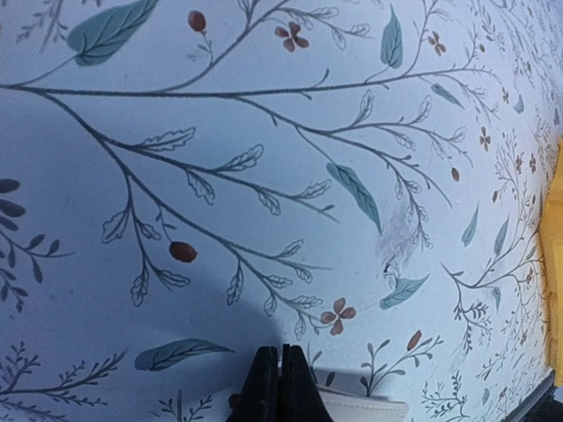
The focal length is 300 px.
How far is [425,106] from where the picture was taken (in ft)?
0.40

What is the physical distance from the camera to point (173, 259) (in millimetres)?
82

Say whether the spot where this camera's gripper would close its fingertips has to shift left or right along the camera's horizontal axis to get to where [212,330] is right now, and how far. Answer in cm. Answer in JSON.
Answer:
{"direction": "left", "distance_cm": 2.1}

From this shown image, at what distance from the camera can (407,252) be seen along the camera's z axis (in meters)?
0.12

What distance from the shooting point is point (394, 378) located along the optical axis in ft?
0.41

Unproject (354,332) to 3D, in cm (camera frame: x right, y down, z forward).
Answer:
(3.0, 5.1, 11.1)

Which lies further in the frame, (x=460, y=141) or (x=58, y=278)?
(x=460, y=141)

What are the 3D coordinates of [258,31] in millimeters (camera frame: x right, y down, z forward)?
(-7, -58, 88)

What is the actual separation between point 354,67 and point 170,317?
10.9 cm

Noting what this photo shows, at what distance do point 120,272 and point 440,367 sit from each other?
17.1 cm

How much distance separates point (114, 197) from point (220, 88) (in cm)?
4.4

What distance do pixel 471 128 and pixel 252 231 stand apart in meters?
0.13

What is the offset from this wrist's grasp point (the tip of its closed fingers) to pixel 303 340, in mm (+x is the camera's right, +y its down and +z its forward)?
(9, -3, 8)

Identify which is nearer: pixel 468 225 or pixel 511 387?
pixel 468 225

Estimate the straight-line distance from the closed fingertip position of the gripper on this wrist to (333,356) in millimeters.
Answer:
27

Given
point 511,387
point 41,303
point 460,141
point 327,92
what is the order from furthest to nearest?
point 511,387 > point 460,141 > point 327,92 > point 41,303

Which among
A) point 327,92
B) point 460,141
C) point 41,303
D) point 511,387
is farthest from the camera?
point 511,387

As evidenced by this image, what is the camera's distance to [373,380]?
118 mm

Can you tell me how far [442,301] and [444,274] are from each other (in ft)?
0.05

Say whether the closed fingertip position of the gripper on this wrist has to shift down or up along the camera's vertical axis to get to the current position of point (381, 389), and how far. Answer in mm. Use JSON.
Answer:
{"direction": "down", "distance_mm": 37}

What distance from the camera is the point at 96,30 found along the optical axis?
68 millimetres

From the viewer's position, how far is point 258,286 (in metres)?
0.09

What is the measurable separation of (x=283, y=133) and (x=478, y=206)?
12.2 cm

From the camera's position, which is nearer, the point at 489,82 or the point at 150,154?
the point at 150,154

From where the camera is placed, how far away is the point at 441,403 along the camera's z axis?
0.15 m

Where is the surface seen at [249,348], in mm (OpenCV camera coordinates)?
(-10, 48, 93)

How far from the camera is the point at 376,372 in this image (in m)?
0.12
